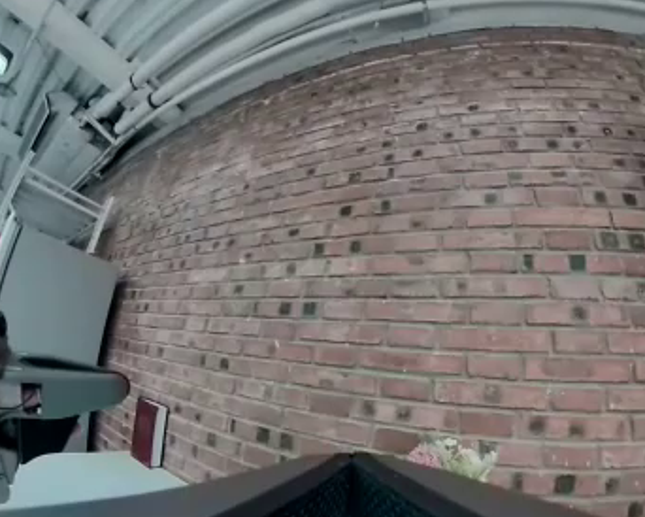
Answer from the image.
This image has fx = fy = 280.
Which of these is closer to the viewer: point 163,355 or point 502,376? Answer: point 502,376
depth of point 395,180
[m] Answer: 0.792
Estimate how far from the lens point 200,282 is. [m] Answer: 1.004
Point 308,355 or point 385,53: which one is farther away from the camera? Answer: point 385,53
